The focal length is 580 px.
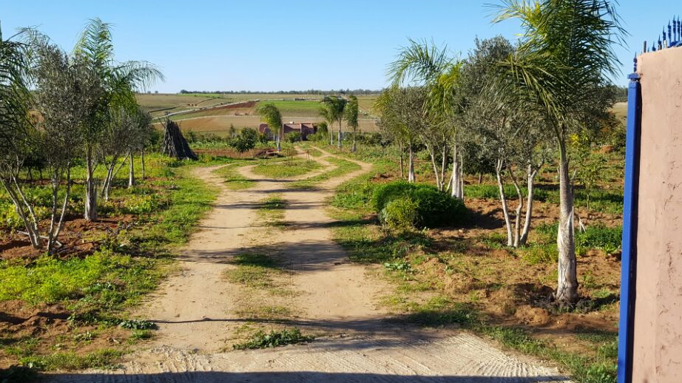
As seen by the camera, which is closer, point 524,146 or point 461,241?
point 524,146

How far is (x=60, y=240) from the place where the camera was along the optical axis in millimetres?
13201

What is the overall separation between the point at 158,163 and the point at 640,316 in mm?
32021

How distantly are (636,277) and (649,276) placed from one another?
8.9 inches

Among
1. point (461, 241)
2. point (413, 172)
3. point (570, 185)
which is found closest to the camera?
point (570, 185)

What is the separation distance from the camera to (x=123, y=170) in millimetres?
29391

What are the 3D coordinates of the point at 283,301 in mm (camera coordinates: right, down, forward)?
(-927, 1759, 9304)

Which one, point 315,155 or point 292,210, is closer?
point 292,210

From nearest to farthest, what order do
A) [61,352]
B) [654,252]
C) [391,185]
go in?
[654,252] < [61,352] < [391,185]

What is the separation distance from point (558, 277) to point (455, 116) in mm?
6052

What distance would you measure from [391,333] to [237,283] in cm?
345

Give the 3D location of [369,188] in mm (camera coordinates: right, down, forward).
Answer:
(1090, -137, 22675)

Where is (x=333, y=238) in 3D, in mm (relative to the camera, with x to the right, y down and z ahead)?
(-205, 1162, 14425)

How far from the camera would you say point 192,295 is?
9501 millimetres

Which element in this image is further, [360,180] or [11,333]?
[360,180]

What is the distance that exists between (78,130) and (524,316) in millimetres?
8710

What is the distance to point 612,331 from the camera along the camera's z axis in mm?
7659

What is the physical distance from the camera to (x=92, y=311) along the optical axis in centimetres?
834

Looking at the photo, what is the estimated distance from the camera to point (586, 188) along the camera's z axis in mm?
20370

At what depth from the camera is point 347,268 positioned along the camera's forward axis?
11.6 m

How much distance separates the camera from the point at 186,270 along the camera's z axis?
11.1m

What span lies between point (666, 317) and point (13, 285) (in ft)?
30.6

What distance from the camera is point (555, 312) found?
854 cm
